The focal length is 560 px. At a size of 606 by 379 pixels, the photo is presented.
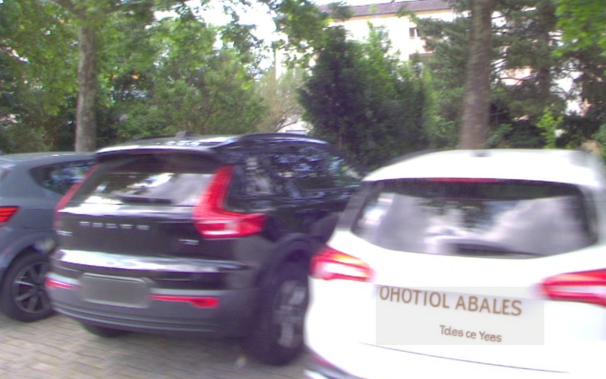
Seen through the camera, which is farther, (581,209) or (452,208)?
(452,208)

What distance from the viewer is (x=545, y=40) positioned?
874 inches

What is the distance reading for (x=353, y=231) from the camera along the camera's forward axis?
3338mm

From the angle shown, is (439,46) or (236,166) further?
(439,46)

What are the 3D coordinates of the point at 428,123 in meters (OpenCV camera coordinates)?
(3.60, -1.83, 15.78)

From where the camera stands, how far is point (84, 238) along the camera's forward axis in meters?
3.78

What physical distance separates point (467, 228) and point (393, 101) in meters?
14.7

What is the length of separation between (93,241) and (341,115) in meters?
12.9

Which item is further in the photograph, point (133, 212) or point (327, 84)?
point (327, 84)

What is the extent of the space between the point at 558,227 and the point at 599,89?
24050mm

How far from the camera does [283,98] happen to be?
103 feet

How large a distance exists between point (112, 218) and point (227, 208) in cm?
75

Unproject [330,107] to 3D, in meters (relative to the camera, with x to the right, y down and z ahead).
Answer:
(0.79, -2.22, 15.59)

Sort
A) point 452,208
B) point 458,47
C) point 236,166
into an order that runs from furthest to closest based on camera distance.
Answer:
point 458,47
point 236,166
point 452,208

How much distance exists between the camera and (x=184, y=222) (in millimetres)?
3498

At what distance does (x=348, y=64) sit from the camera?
16.4 m

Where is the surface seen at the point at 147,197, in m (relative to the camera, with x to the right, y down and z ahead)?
(-1.00, 0.05, 3.63)

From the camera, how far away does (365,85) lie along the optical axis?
1573 centimetres

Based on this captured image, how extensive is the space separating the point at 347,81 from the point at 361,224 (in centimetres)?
1292

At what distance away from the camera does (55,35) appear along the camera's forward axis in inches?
853

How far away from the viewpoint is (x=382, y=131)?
632 inches

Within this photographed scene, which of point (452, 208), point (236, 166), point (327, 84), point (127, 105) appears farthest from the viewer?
point (127, 105)

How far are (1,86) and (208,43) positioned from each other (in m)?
13.7
